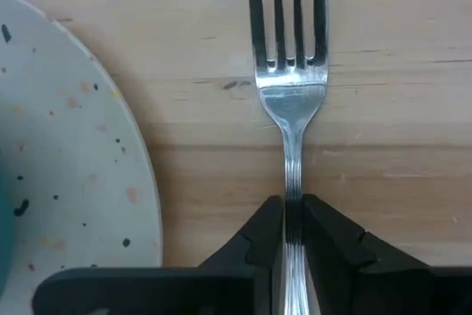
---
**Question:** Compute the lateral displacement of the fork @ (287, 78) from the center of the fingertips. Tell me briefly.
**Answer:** Looks like 0.1 inches left.

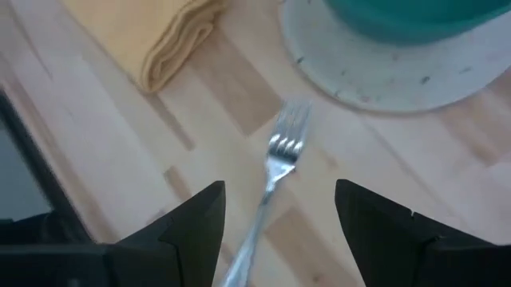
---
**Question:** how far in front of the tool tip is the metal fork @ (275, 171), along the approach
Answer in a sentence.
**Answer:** I'd say 4.6 inches.

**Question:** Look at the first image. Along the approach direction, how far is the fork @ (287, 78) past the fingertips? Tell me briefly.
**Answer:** About 0.2 inches.

